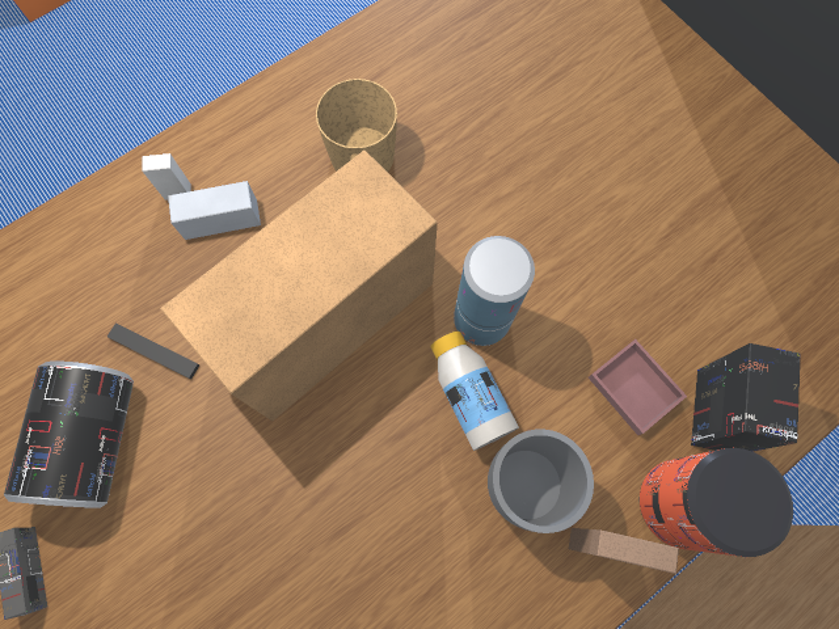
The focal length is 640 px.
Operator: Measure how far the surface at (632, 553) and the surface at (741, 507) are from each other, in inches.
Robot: 3.2 inches
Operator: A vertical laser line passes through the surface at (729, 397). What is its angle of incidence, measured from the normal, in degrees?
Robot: 90°
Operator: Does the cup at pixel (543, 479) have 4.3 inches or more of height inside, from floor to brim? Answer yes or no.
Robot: no
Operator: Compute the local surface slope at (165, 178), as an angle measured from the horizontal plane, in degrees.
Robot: 90°
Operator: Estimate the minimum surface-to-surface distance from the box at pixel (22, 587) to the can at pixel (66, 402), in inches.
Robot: 0.8 inches
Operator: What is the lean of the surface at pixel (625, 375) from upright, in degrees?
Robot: 90°
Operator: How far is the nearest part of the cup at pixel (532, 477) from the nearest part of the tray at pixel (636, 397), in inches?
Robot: 2.8 inches
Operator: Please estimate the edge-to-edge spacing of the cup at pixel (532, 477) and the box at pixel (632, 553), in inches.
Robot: 0.5 inches
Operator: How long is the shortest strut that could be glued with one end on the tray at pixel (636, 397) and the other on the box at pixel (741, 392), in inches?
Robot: 0.5 inches
